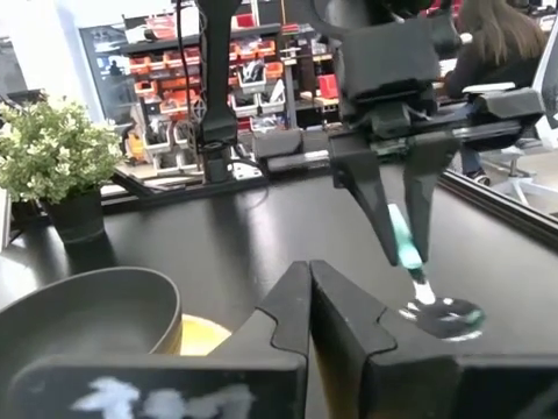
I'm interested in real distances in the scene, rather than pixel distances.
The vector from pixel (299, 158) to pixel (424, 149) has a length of 3.2 inches.
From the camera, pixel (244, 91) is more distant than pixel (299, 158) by 68.0 inches.
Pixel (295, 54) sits 92.0 inches from the camera.
